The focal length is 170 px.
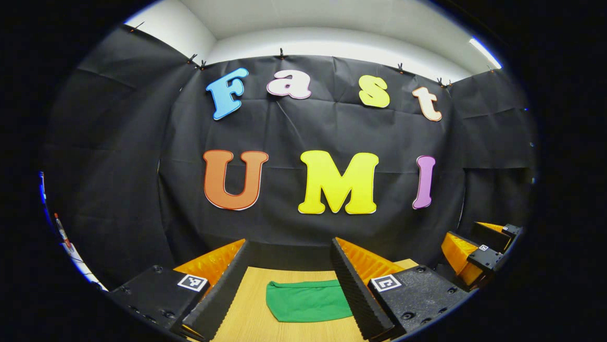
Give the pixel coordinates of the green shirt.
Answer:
[307, 301]

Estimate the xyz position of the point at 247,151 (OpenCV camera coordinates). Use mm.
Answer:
(-236, -92, 673)

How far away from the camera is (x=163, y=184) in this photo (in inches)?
24.42

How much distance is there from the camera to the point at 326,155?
678 millimetres

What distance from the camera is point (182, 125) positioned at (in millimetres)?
662

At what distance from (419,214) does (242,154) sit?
0.903 meters

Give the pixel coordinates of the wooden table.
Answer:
(254, 327)

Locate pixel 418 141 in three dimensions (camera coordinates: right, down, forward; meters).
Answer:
(0.583, -0.171, 0.687)

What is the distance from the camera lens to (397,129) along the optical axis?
69.8 cm

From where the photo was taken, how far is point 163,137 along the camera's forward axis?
2.082ft

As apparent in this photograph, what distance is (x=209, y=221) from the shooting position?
0.632m

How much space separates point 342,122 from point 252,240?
70.1 centimetres

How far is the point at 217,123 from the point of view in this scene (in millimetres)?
682

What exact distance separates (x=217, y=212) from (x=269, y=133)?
0.457 metres

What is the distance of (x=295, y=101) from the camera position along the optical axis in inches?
27.37

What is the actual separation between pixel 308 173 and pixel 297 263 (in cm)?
45.3

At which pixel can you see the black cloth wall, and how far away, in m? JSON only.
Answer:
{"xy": [296, 218], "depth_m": 0.651}
